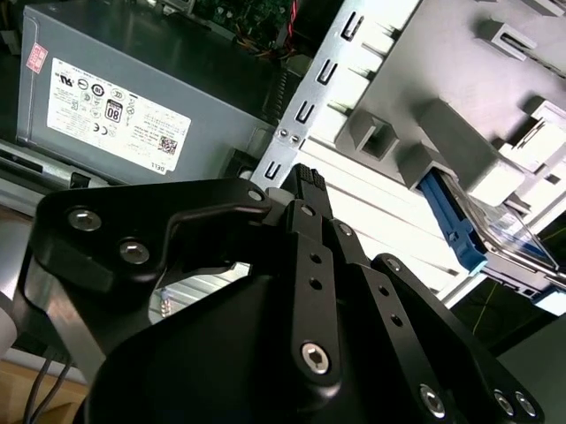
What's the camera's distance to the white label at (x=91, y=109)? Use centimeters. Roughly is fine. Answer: ~20 cm
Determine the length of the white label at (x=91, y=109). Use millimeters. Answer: ~78 mm
